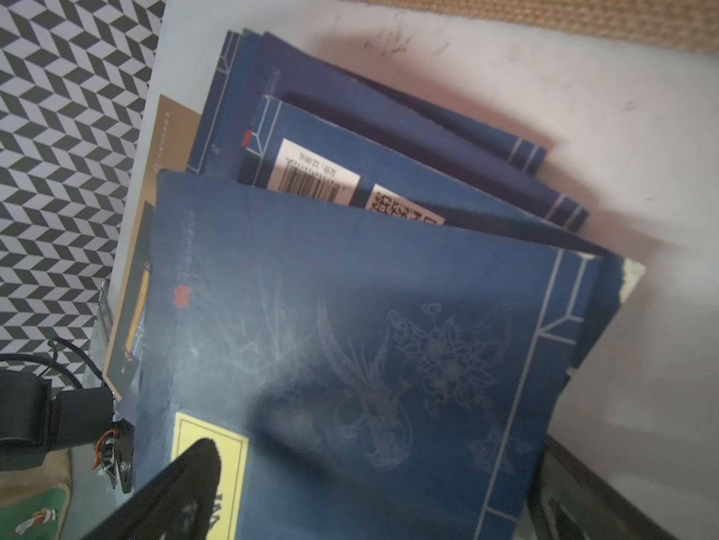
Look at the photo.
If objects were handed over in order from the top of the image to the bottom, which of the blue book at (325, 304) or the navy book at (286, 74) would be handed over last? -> The blue book.
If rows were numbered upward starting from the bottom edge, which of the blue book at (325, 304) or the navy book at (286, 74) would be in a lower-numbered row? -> The blue book.
